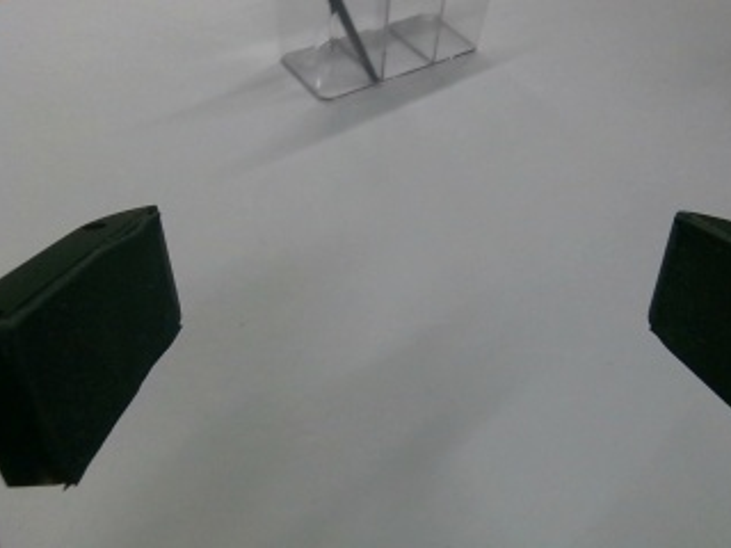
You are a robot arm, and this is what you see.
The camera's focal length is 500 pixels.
Input: What distance separates point (396, 519) from the camera in centimetres?
Output: 16.6
Input: What distance separates point (410, 462) from the camera in centimetres?
Output: 17.8
Input: What distance separates point (615, 375) from the camera in centimetres?
Output: 20.0
Input: What distance separates point (533, 129) from the camera in centimetres?
Output: 29.3
Input: What distance separates point (387, 384) from the camera in centimetres?
Output: 19.5
Input: What distance separates point (638, 519) from the camera in centimetres?
Output: 16.8
Input: I want to know how far point (7, 51) is from the camera. Give it in centimetres.
Output: 31.7
Input: Please estimate how far point (387, 384) lies from point (533, 129). Give it in centimetres.
Output: 18.8
